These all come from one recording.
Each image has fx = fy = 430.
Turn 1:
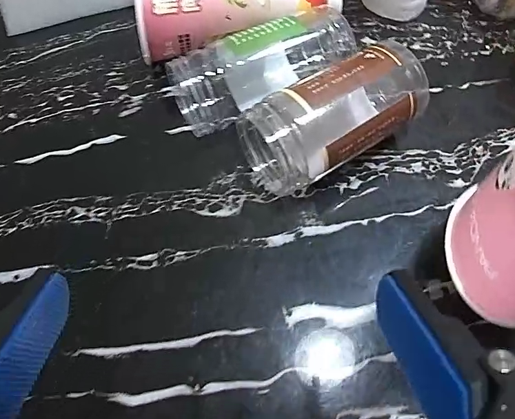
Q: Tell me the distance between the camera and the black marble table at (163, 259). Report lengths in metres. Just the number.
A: 0.257
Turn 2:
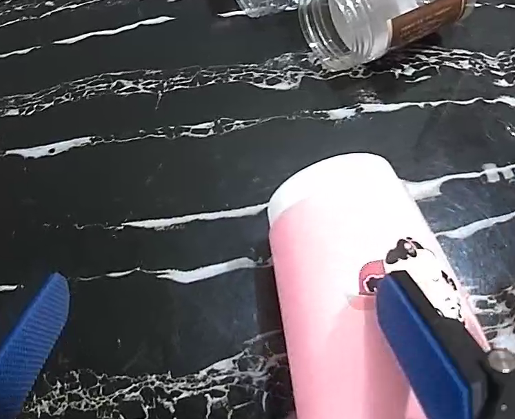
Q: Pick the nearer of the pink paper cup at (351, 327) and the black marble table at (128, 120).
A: pink paper cup
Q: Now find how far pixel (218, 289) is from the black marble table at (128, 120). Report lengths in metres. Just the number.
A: 0.117
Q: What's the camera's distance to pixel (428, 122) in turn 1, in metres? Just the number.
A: 0.299
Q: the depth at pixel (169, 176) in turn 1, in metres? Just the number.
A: 0.285
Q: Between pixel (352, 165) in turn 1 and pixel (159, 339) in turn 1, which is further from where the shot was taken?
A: pixel (352, 165) in turn 1
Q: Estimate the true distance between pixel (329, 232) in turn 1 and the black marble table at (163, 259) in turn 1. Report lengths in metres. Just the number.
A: 0.104
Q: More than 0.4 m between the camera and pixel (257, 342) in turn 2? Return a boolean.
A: False
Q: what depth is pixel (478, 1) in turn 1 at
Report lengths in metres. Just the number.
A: 0.356
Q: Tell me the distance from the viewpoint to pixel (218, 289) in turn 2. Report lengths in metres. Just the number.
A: 0.203
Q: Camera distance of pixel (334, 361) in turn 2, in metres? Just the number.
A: 0.130
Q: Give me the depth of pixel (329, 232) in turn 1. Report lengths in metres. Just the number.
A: 0.261
